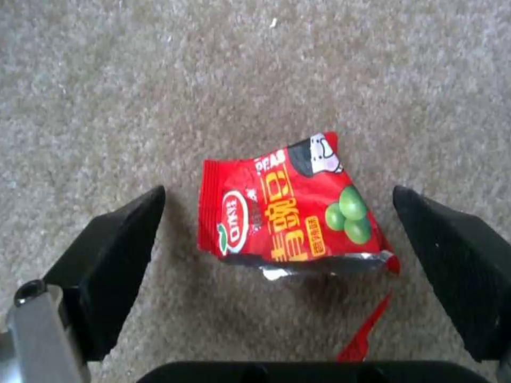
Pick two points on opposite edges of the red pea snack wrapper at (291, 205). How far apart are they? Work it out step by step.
Physical size ~ 6.7 cm
Edges: (198, 210), (364, 202)
Size in pixels = sqrt((364 - 198)**2 + (210 - 202)**2) = 166 px
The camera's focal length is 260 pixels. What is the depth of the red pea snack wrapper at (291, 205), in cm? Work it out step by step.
Distance from the camera = focal length * physical size / size in pixels = 260 * 6.7 / 166 = 10.5 cm
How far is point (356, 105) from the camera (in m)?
0.13
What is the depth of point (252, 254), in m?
0.10
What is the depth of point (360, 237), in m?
0.10
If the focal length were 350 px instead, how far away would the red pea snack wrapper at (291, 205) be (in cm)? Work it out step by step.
Distance from the camera = focal length * physical size / size in pixels = 350 * 6.7 / 166 = 14.1 cm
